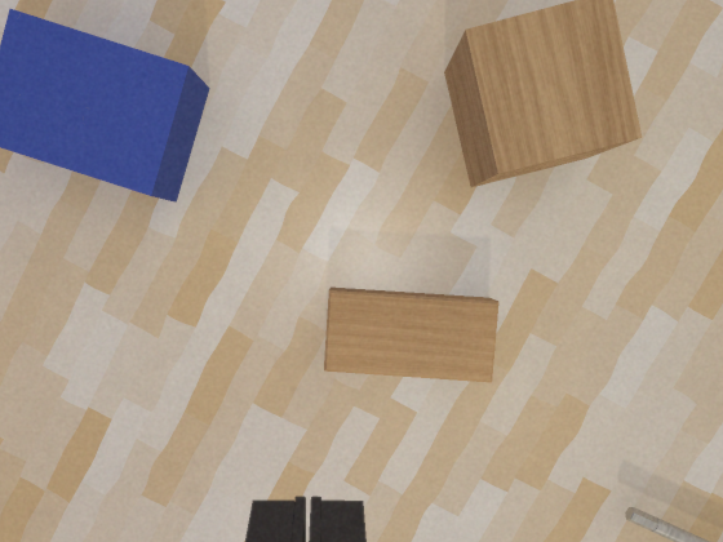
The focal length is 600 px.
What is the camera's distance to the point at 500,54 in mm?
180

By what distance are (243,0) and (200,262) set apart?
0.321 feet

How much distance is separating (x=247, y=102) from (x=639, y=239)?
0.15m

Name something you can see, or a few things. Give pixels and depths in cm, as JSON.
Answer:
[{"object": "cube", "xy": [541, 89], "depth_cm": 18.0}, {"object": "block", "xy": [411, 334], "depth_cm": 20.9}]

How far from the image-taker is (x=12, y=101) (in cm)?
19.4

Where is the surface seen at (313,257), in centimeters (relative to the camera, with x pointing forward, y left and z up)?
(22.5, 1.9, 0.5)

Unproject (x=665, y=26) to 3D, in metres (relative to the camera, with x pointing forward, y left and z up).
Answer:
(0.223, -0.109, 0.088)

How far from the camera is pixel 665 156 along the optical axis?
0.23 meters

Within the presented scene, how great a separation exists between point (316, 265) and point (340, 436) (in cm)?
6.7

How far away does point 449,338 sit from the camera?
0.21 metres

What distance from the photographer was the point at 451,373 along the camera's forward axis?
0.21m

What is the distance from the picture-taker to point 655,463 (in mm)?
230

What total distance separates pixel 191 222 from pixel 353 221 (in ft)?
0.20

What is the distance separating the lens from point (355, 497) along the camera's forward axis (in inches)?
9.02

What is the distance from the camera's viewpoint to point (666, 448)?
22.9 cm
